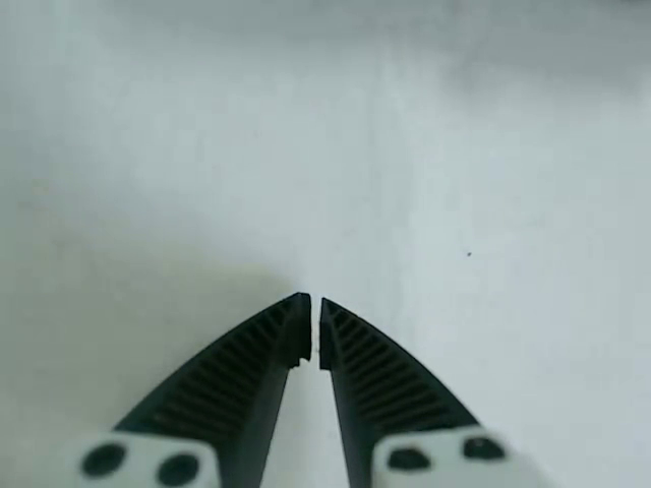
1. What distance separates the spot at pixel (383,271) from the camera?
5.4 inches
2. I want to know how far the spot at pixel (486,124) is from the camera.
5.6 inches
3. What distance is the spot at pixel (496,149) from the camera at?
5.6 inches
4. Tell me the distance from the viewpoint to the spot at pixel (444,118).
5.5 inches
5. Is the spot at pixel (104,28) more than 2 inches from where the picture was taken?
Yes
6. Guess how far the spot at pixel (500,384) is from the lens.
5.6 inches
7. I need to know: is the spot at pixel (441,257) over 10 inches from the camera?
No
